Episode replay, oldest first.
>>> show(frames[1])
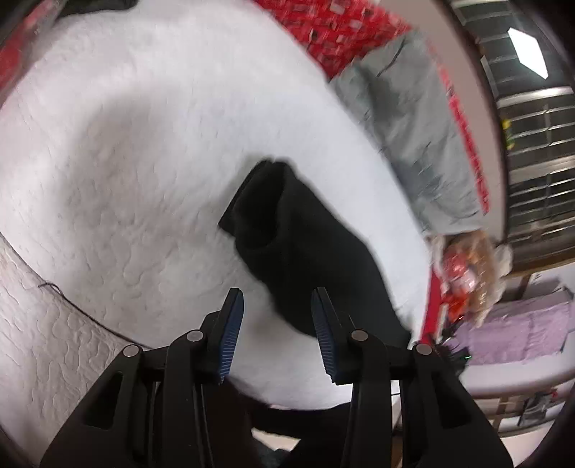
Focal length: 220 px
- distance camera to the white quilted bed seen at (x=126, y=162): 131 mm
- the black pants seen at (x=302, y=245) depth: 206 mm
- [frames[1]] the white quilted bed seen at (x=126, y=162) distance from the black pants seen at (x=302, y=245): 168 mm
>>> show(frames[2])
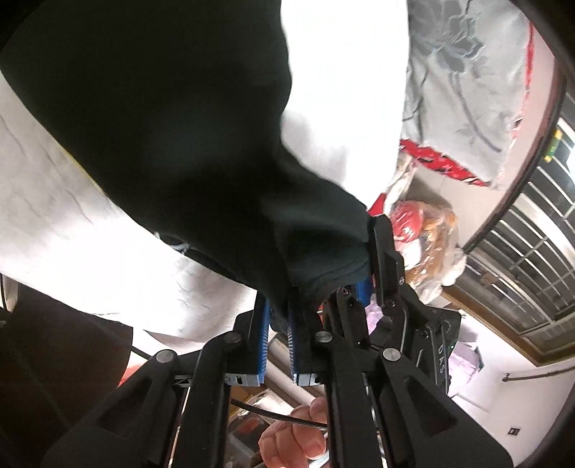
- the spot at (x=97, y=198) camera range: 81 mm
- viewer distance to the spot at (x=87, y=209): 80 mm
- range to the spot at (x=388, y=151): 375 mm
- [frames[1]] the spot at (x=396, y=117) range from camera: 408 mm
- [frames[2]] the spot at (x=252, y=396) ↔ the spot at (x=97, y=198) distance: 2009 mm
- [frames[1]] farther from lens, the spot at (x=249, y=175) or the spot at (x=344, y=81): the spot at (x=344, y=81)
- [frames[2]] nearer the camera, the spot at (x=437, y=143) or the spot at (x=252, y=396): the spot at (x=437, y=143)
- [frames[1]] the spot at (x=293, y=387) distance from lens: 226 mm
